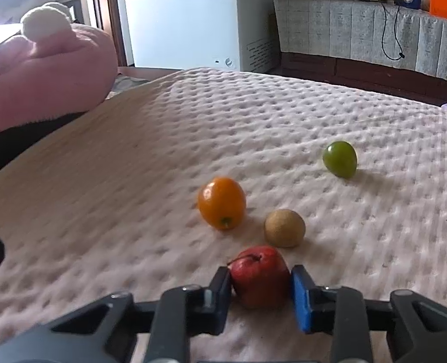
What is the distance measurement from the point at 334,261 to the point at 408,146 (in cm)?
16.7

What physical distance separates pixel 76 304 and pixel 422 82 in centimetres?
167.2

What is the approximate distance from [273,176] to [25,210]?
8.55 inches

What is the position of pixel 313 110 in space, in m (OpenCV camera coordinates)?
(0.101, -0.082, 0.353)

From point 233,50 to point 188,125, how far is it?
4.724 ft

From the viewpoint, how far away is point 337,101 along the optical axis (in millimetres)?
360

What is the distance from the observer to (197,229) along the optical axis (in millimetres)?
212

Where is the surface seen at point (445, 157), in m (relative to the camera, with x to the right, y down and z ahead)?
(0.208, -0.025, 0.254)

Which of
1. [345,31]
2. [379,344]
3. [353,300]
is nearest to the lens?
[353,300]

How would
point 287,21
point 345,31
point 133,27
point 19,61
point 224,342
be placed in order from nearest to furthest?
1. point 224,342
2. point 19,61
3. point 345,31
4. point 287,21
5. point 133,27

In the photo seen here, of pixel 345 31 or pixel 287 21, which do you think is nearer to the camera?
pixel 345 31

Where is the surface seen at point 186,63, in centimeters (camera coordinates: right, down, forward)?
(-23.2, -70.2, 182.8)

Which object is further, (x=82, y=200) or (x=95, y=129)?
(x=95, y=129)

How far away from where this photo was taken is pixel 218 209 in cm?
19.9

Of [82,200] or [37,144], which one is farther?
[37,144]

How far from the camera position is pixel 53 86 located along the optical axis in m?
0.314

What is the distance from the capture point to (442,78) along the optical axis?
1.260 metres

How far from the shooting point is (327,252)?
0.184 metres

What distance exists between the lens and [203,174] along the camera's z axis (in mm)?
265

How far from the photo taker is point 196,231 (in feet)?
0.688

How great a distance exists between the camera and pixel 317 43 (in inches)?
61.86

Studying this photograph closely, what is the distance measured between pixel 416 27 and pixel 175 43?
4.336 ft

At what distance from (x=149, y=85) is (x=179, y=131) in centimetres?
16.1
